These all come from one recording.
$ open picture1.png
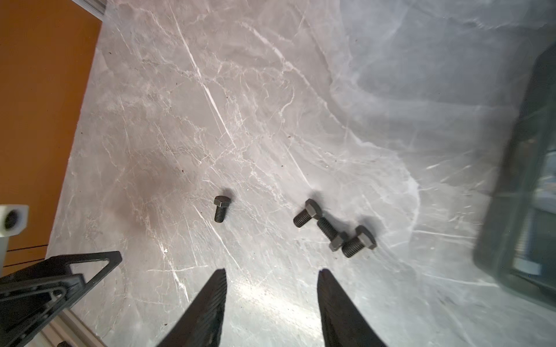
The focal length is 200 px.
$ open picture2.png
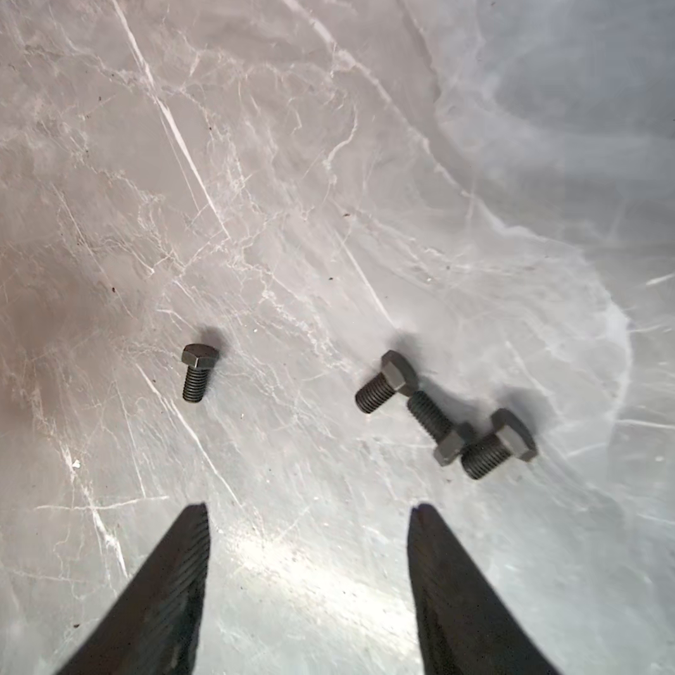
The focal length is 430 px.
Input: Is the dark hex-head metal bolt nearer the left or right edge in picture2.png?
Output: right
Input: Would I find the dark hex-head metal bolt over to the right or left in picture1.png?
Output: right
